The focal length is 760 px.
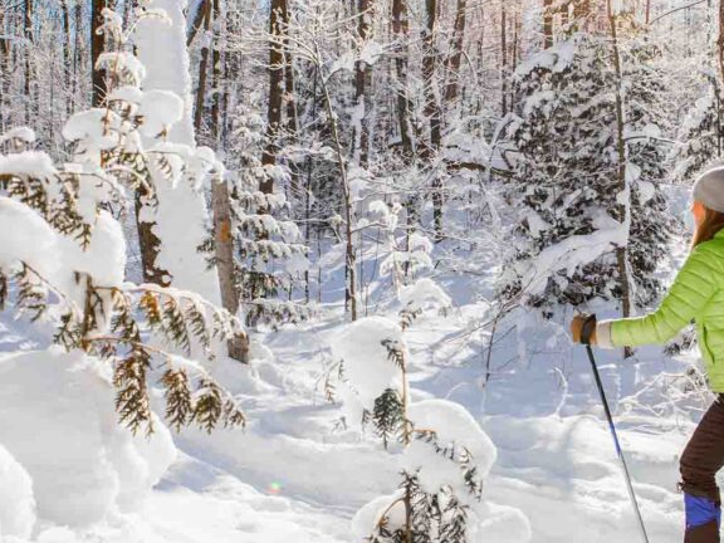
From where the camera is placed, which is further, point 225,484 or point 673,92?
point 673,92

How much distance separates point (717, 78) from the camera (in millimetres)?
11964

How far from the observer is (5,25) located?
29.4 meters

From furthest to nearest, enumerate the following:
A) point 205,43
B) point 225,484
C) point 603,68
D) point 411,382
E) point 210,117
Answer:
point 210,117 > point 205,43 > point 603,68 > point 411,382 > point 225,484

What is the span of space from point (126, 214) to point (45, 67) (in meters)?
34.1

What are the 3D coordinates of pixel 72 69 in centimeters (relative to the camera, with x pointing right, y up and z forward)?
(-1113, 790, 3140)

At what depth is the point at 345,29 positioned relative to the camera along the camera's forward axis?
42.5 ft

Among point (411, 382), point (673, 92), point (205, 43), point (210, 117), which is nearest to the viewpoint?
point (411, 382)

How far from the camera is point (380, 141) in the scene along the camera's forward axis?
95.1 feet

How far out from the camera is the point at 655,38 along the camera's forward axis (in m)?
11.4

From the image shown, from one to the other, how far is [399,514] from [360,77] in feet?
54.5

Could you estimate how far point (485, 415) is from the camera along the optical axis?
7.11m

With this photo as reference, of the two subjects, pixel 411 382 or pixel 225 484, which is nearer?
pixel 225 484

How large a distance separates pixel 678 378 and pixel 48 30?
34015 mm

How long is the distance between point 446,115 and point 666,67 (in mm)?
5932

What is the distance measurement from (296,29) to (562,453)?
8.36 meters

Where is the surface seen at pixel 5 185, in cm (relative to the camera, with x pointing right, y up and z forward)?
(-94, 23, 219)

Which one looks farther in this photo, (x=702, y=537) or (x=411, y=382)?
(x=411, y=382)

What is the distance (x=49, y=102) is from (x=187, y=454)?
31549 mm

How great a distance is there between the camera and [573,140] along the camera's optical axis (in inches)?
494

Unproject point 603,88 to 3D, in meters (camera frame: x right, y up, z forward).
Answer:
(3.95, 2.99, 11.88)

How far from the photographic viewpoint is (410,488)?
2579 millimetres

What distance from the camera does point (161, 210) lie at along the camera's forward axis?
7916 mm
